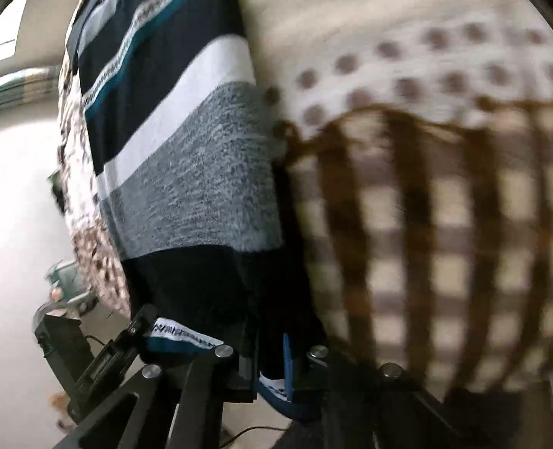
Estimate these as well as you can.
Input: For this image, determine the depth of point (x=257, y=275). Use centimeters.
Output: 10.9 cm
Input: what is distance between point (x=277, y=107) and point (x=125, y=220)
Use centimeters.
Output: 19.5 cm
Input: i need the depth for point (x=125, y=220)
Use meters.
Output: 0.209 m
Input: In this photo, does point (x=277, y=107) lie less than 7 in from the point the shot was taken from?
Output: Yes
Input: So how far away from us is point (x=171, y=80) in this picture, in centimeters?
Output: 11.9 cm
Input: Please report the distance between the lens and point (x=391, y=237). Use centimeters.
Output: 8.9 cm
